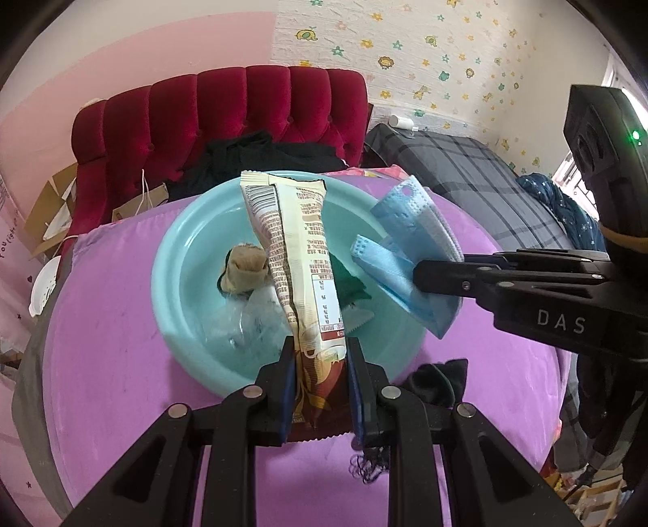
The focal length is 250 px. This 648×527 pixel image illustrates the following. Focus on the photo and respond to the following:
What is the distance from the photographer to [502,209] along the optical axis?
98.3 centimetres

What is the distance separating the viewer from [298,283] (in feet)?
0.355

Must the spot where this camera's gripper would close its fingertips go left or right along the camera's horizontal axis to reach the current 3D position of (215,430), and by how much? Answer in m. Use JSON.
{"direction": "left", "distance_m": 0.030}

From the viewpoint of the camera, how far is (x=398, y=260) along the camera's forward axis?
14.7 centimetres

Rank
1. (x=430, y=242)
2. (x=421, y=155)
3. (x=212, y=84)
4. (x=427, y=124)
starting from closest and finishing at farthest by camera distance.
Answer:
1. (x=430, y=242)
2. (x=212, y=84)
3. (x=421, y=155)
4. (x=427, y=124)

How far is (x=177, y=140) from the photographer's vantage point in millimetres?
681

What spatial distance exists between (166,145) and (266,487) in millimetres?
981

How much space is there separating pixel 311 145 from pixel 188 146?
0.474 m

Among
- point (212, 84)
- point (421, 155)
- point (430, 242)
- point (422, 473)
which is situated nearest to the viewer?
point (422, 473)

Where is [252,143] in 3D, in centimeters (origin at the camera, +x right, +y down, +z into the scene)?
(-21.8, -44.4, 70.0)

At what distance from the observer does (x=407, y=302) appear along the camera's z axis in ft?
0.491

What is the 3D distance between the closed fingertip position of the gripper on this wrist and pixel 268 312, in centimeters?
12.6

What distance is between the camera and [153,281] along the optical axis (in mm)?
181

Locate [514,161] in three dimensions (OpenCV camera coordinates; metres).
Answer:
(1.759, -1.072, 1.526)

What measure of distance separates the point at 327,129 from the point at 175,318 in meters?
0.994

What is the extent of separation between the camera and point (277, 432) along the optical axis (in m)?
0.066

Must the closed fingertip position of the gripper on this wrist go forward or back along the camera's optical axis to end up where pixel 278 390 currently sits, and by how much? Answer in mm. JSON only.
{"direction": "back", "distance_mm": 51}

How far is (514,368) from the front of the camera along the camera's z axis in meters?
0.287

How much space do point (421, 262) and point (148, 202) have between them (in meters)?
0.879

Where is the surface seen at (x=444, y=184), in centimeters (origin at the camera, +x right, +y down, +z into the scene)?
(53.9, -41.4, 92.0)

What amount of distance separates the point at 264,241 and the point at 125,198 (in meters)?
0.926

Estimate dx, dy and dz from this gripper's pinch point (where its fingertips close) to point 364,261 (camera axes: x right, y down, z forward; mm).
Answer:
(28, -47, 22)

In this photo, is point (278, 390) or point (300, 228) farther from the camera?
point (300, 228)

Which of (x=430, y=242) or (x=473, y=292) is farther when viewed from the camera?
(x=430, y=242)

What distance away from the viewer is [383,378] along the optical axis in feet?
0.292

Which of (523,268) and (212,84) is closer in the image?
(523,268)

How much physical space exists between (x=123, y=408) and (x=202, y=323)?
5.86 inches
